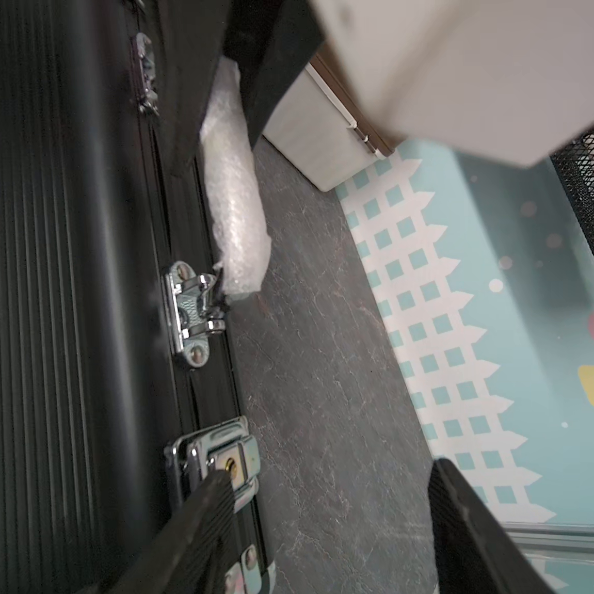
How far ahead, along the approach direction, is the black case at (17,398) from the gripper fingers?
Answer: 1.6cm.
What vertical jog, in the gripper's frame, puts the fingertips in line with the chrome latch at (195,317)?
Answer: 3.0cm up.
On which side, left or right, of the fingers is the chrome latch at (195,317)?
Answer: Left.
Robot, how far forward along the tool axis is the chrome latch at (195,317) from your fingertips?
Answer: 4.1cm.
